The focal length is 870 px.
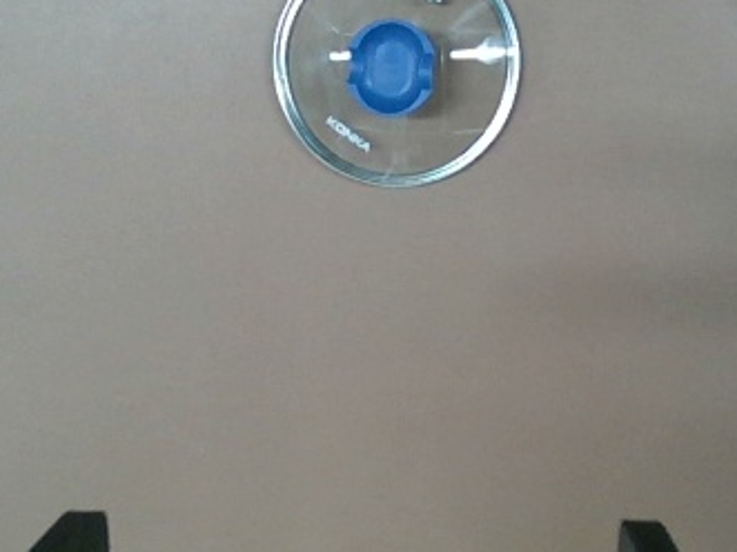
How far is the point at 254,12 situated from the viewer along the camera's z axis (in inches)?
23.74

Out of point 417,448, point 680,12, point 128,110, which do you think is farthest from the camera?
point 417,448

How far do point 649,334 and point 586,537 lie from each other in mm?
172

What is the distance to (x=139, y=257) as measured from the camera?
2.149 ft

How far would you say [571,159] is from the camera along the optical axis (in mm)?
608

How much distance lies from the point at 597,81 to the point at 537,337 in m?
0.192

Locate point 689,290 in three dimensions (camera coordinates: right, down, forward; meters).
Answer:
(0.236, 0.011, 0.623)

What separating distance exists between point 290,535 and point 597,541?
244 millimetres

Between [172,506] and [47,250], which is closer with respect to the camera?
[47,250]

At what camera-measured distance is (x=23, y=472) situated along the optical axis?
0.708 m

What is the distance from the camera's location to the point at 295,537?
2.297ft

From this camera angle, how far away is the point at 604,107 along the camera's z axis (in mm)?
597

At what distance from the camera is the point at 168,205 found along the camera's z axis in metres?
0.643

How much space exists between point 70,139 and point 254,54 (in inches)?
5.93

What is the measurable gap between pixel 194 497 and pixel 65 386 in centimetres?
13.3

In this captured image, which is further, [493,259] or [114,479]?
[114,479]

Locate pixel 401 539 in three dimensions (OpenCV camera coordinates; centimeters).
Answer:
(2.7, 20.9, 69.2)

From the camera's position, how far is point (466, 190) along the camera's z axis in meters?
0.620

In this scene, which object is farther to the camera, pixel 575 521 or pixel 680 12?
pixel 575 521

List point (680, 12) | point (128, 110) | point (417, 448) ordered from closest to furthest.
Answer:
point (680, 12) → point (128, 110) → point (417, 448)

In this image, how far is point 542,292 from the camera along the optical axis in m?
0.634

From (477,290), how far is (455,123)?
0.407 feet

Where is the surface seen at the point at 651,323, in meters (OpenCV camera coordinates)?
(0.211, 0.035, 0.632)
